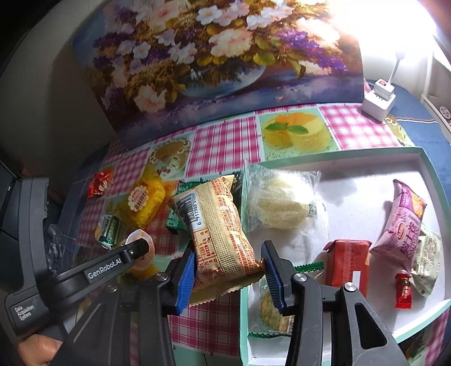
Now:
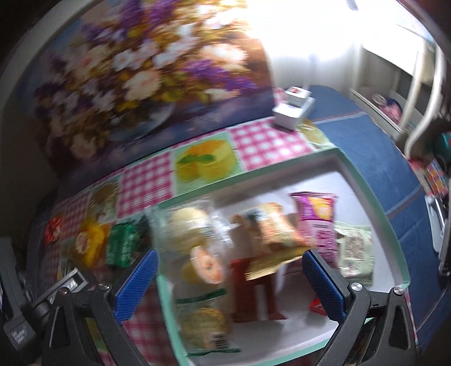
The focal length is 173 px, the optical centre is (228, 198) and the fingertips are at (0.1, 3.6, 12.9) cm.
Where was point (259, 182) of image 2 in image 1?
[358, 163]
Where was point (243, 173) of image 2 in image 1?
[341, 151]
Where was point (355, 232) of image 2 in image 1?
[432, 236]
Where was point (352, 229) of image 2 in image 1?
[430, 232]
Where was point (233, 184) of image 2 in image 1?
[333, 160]
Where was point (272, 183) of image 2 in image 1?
[368, 168]
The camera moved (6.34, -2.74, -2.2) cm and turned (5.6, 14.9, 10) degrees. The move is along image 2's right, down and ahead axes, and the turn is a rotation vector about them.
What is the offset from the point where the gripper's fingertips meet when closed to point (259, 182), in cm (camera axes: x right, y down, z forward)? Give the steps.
In image 1: (358, 163)
Lens distortion: too large to triangulate
Depth ~ 24.1 cm
Right of the camera = (x - centre x) * depth / focal length = (259 - 228) * 24.1 / 173 = 4.3 cm
Down from the camera = (y - centre y) * depth / focal length = (182 - 198) * 24.1 / 173 = -2.2 cm
Offset = (right, down, depth) - fingertips = (4.3, -2.2, 24.1) - (0.1, 3.6, 12.9) = (4.2, -5.8, 11.2) cm
If I closed now, would that point be between the fingertips? no
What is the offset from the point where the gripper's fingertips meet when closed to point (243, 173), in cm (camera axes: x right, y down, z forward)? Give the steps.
In image 1: (341, 151)
Lens distortion: too large to triangulate
Depth ~ 22.7 cm
Right of the camera = (x - centre x) * depth / focal length = (243 - 228) * 22.7 / 173 = 2.0 cm
Down from the camera = (y - centre y) * depth / focal length = (173 - 198) * 22.7 / 173 = -3.3 cm
Offset = (right, down, depth) - fingertips = (2.0, -3.3, 22.7) - (0.1, 3.6, 12.9) = (1.9, -6.9, 9.8) cm
If I closed now, would that point be between the fingertips? no
